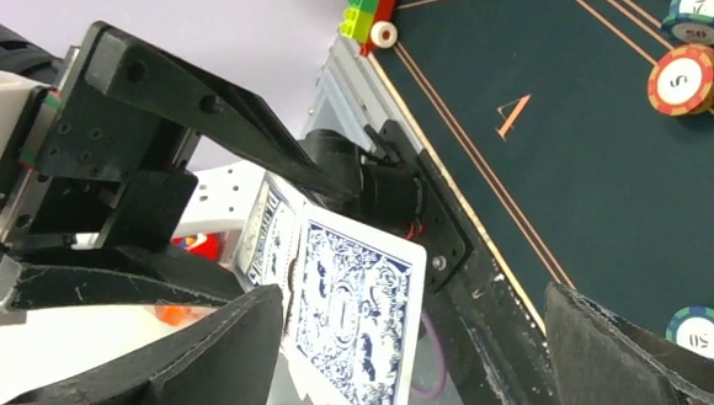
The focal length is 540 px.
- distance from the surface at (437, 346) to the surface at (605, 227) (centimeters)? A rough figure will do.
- 21 cm
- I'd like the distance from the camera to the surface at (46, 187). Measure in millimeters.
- 218 mm
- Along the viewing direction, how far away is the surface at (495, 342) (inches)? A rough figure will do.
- 17 in
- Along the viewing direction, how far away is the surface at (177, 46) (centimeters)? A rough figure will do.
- 67 cm
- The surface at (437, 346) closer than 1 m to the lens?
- yes
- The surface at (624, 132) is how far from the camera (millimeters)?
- 352 mm
